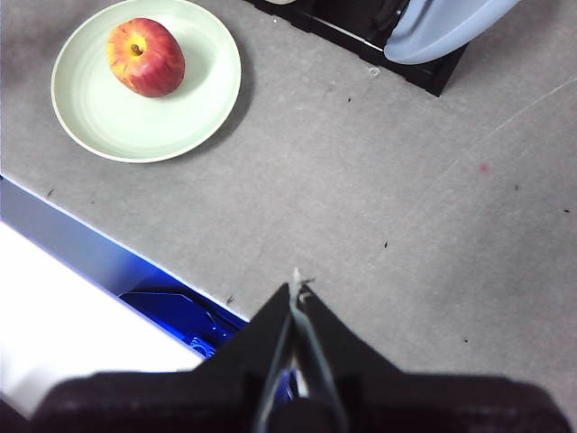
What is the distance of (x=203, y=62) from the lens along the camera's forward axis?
0.455 metres

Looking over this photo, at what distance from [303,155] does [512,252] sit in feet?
0.754

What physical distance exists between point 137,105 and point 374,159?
26.1 cm

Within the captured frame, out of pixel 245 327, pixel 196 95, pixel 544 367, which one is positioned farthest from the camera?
pixel 196 95

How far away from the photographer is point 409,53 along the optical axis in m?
0.386

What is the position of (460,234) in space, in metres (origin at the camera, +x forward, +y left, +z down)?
(0.407, -0.164, 0.019)

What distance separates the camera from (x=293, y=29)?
0.474 m

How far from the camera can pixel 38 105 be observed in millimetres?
447

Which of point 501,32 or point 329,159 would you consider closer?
point 329,159

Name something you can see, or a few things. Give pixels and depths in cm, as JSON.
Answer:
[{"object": "plate", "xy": [188, 90], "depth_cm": 44.7}, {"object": "apple", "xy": [147, 57], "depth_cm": 38.6}]

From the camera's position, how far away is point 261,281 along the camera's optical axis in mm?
397

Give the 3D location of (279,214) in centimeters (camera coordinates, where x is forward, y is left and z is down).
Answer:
(41.5, 1.6, -0.1)

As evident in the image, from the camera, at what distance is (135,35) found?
1.273 ft

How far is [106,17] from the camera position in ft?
1.476

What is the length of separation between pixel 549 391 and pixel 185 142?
0.421 metres

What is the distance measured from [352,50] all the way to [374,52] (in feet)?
0.094

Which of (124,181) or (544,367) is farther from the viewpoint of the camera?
(124,181)

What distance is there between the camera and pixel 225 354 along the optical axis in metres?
0.085
